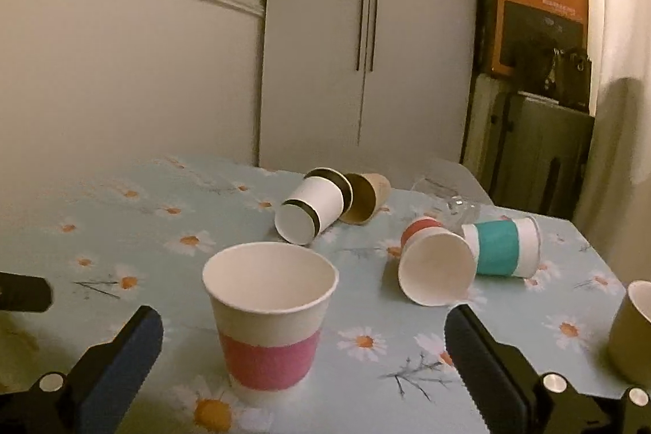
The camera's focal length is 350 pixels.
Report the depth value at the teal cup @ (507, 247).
about 33.0 cm
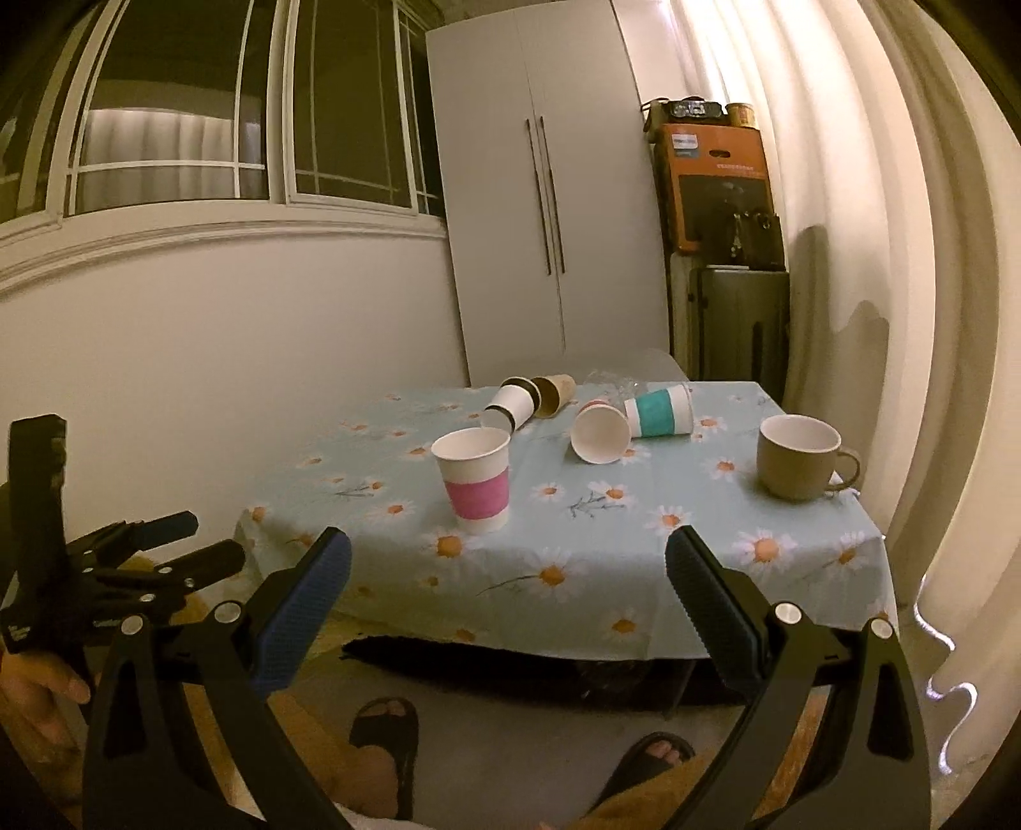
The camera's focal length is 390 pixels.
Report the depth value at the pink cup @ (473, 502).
about 36.7 cm
